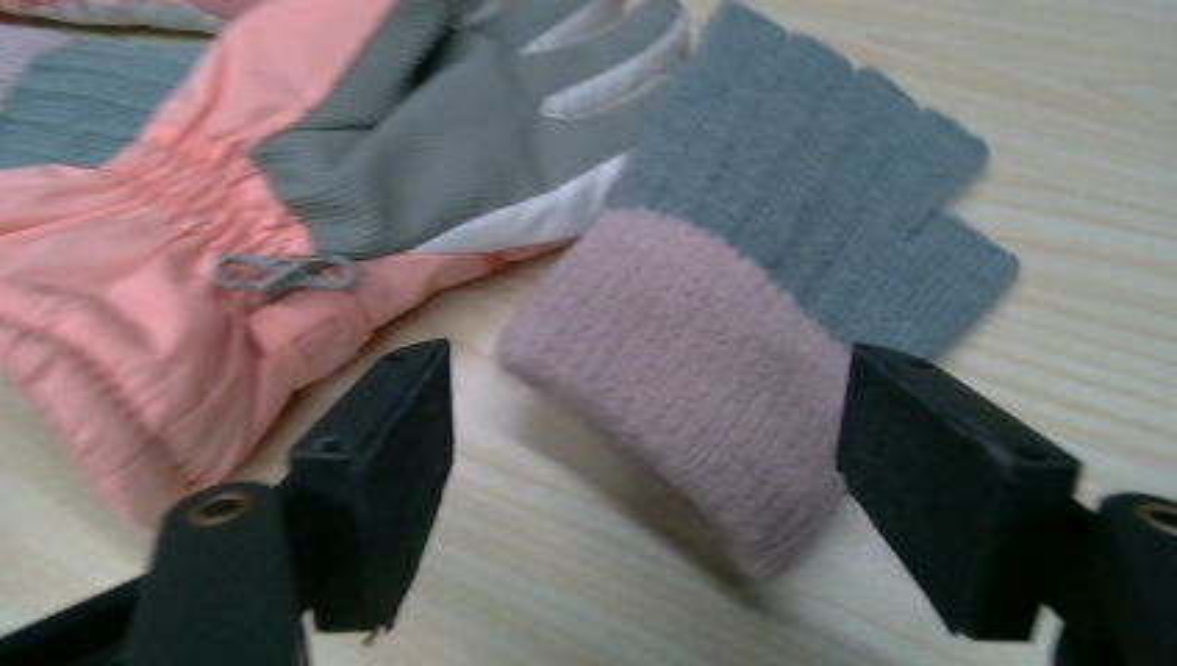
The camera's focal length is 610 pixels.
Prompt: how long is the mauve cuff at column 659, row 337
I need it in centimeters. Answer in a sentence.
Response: The object referred to as the mauve cuff at column 659, row 337 is roughly 8.1 cm long.

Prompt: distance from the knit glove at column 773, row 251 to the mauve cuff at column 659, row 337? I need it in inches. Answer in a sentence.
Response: The knit glove at column 773, row 251 and the mauve cuff at column 659, row 337 are 1.7 in apart.

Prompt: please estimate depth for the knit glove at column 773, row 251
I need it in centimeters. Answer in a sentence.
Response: The depth of the knit glove at column 773, row 251 is 15.5 cm.

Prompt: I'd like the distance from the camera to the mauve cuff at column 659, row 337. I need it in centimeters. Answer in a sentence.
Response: From where the picture was taken, the mauve cuff at column 659, row 337 is about 13.8 cm away.

